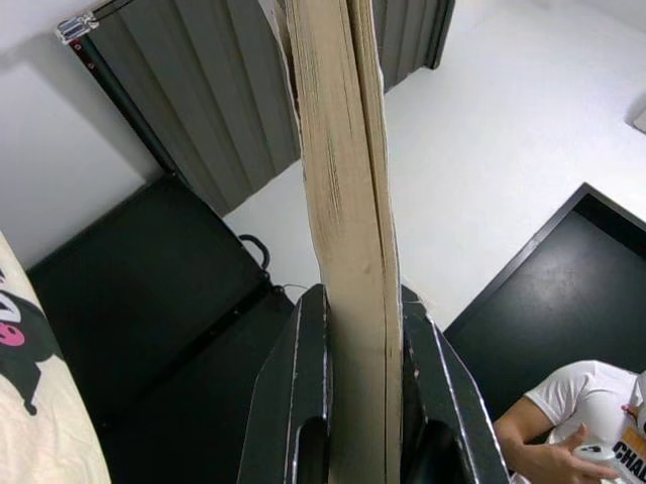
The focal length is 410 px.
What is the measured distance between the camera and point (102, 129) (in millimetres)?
964

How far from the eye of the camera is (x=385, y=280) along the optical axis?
0.255ft

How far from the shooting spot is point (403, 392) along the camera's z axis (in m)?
0.074

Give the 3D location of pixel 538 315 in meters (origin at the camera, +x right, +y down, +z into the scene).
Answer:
(0.622, 0.228, 1.189)

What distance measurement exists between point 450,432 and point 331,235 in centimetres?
4.2

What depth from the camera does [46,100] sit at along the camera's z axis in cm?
84.3

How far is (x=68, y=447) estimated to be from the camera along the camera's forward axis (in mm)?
324

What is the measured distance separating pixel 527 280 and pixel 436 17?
3.266ft

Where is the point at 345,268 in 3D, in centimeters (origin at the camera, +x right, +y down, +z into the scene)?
(0.4, 0.6, 8.3)

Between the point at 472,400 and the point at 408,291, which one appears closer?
the point at 472,400

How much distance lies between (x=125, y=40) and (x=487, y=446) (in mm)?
977

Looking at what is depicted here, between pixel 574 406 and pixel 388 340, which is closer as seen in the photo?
pixel 388 340

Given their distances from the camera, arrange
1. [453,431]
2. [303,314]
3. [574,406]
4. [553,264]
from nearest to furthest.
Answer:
[453,431]
[303,314]
[574,406]
[553,264]

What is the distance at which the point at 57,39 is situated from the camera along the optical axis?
0.786 m

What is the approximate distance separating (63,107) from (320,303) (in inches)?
39.71

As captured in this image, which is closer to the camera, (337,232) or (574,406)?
(337,232)

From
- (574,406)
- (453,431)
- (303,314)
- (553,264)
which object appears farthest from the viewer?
(553,264)

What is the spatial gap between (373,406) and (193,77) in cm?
104.2

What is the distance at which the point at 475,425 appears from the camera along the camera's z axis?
0.209 feet

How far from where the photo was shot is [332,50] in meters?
0.082

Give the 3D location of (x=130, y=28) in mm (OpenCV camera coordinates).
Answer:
(-394, -421, 822)

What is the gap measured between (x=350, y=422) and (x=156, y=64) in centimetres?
99.1

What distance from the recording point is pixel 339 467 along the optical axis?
79 mm
